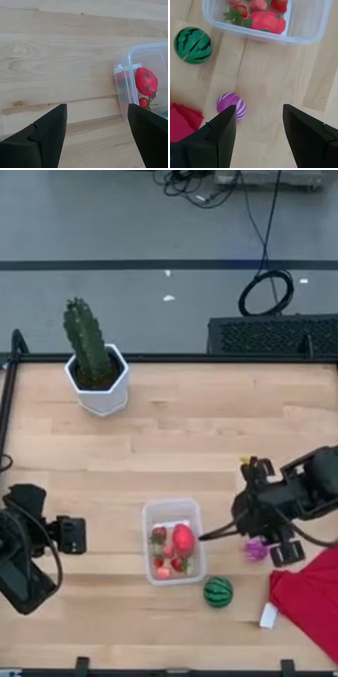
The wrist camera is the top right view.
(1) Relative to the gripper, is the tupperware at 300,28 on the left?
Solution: No
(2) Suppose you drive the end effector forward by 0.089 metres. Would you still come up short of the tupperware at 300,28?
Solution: Yes
